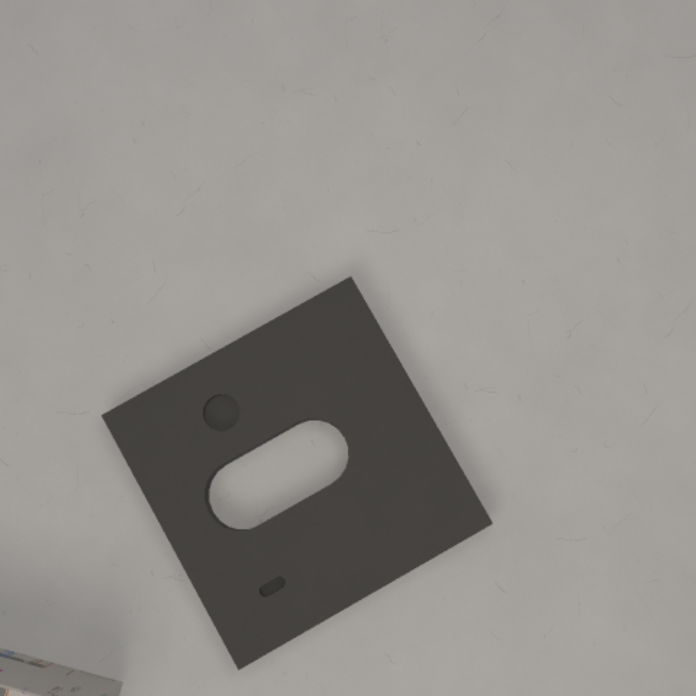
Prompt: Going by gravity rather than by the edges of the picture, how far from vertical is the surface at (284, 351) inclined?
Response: 90 degrees

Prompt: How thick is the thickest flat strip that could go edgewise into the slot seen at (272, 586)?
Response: 5mm

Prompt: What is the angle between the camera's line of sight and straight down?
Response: 7 degrees

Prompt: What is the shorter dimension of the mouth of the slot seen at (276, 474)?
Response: 30mm

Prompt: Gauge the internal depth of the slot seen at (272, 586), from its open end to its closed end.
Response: 9mm

